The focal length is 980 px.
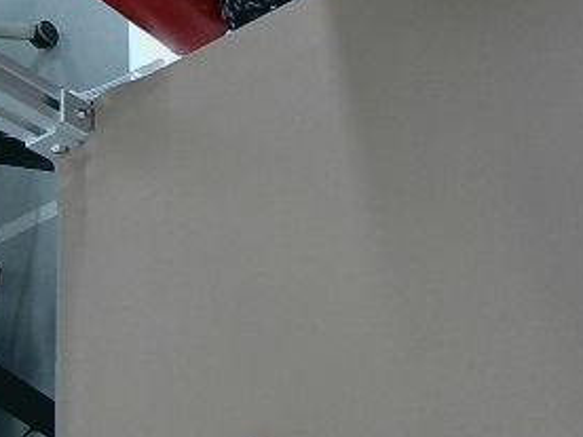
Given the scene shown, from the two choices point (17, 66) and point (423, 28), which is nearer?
point (423, 28)

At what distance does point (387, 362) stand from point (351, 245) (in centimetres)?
6.7

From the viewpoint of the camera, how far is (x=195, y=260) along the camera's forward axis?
564 millimetres

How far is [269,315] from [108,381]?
0.109 m

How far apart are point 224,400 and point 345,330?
77mm

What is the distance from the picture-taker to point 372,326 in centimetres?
48.3

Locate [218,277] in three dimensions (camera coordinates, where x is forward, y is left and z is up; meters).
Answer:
(0.551, 0.040, -0.032)

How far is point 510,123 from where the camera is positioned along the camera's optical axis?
0.479 metres

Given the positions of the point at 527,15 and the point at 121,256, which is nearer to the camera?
the point at 527,15

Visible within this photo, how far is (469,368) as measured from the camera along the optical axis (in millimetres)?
446

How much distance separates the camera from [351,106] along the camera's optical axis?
540mm

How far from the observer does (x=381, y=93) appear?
53.1cm

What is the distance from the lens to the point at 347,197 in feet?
1.705

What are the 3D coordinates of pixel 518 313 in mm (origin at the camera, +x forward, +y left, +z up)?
(441, -103, -43)

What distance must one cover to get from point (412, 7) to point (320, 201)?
0.121 m

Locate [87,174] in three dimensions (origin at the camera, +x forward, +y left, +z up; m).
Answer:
(0.641, 0.129, 0.029)

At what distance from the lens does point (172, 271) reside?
1.876 feet

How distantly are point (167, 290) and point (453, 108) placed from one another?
193 millimetres

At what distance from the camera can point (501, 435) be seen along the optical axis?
42.7 cm

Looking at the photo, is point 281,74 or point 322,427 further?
point 281,74

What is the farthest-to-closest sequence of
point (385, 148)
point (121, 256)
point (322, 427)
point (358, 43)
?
point (121, 256)
point (358, 43)
point (385, 148)
point (322, 427)

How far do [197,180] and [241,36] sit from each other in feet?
0.313

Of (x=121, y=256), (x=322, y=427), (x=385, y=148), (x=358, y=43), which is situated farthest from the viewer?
(x=121, y=256)
